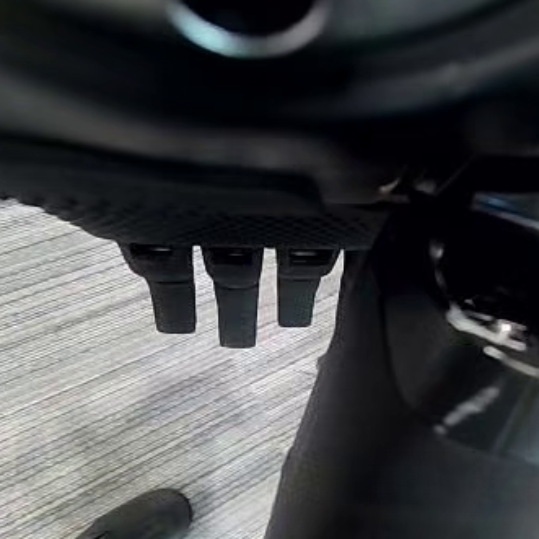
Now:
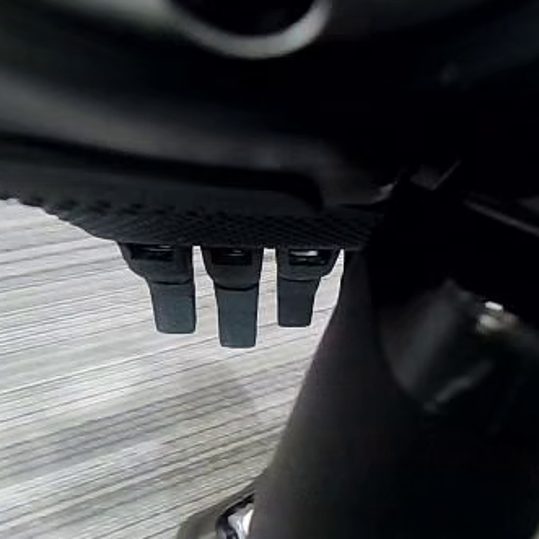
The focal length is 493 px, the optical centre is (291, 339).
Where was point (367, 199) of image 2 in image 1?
on the gripper
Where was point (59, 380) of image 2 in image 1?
out of view
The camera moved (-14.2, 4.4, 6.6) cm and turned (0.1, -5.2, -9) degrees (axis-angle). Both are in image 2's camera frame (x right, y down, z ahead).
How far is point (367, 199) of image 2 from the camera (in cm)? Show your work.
Same point in image 1: it moves with the camera, so can't triangulate
Estimated depth ~ 6.2 cm
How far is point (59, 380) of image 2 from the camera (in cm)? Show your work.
Same point in image 1: out of view, so can't triangulate
Estimated depth ~ 43.3 cm
